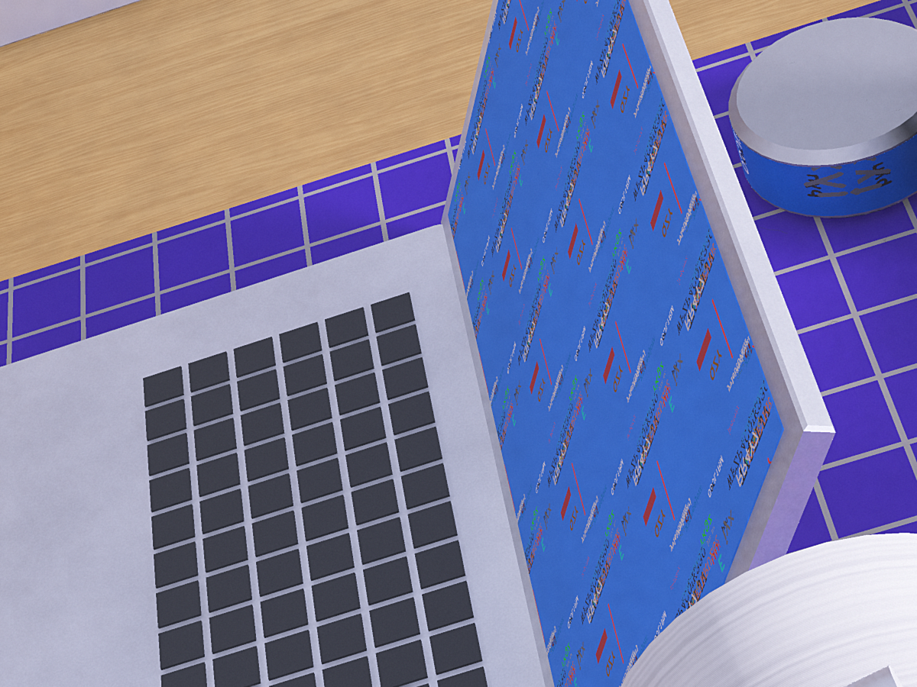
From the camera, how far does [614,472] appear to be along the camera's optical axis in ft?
2.160

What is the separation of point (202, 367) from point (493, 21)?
0.178m

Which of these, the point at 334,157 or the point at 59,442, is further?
the point at 334,157

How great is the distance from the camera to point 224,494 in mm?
824

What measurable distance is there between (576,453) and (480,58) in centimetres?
20.9

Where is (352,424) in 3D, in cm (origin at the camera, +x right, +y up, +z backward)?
(-3.9, -3.0, -83.0)

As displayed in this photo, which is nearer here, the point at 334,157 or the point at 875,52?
the point at 875,52

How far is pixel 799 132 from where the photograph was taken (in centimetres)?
83.9

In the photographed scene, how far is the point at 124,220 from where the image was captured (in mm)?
2327

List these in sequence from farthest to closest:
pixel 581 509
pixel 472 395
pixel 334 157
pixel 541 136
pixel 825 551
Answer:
pixel 334 157, pixel 472 395, pixel 541 136, pixel 581 509, pixel 825 551

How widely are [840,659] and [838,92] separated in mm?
468

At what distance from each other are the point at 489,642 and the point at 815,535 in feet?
0.377

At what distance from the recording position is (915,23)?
3.014 feet

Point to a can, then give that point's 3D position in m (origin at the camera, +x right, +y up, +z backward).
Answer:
(831, 118), at (0.140, 0.084, -0.839)

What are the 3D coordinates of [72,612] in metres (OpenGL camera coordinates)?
(-0.139, -0.097, -0.806)

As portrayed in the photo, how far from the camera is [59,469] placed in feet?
2.827

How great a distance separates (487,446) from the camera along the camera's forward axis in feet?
2.639

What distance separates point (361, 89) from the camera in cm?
236.8
